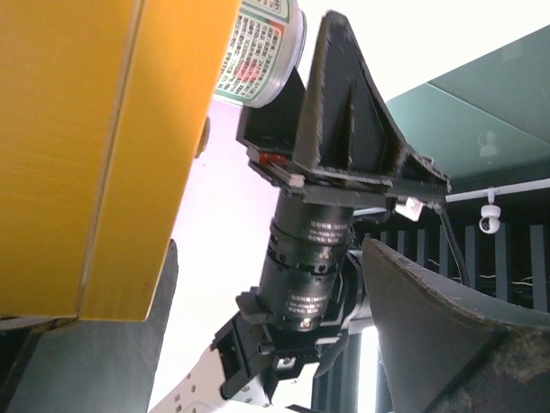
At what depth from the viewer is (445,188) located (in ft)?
0.726

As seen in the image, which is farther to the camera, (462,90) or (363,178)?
(462,90)

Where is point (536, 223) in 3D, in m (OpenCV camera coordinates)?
(1.178, 0.075, 1.571)

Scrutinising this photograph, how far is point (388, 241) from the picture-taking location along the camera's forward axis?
2195 millimetres

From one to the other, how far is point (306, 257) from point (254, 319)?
70 mm

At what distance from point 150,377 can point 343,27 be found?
0.576ft

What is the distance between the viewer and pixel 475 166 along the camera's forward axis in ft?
4.933

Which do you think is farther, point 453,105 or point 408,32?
point 453,105

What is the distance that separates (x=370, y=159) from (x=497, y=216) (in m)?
1.739

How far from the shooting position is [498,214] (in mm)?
1634

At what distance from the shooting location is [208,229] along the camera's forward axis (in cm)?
83.8

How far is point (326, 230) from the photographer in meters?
0.243

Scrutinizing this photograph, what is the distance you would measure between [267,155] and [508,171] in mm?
1652

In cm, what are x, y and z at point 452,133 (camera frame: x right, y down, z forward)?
(61.5, -25.2, 121.0)

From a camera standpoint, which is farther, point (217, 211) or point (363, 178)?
point (217, 211)

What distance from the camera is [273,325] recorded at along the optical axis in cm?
28.3

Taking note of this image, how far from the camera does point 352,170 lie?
19.8 centimetres
